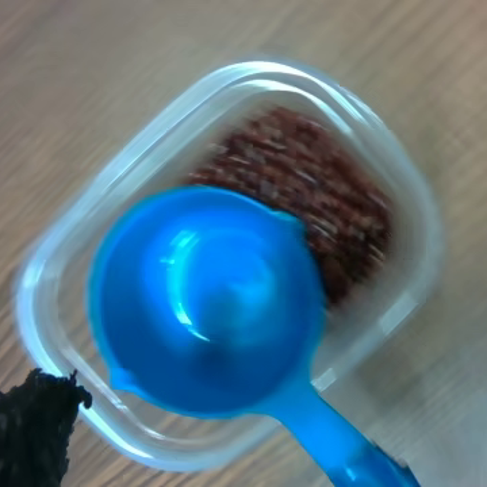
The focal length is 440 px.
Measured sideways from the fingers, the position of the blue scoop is 1.5 inches to the left.
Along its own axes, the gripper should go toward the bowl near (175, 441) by 1.9 inches to the left and 3.0 inches down.
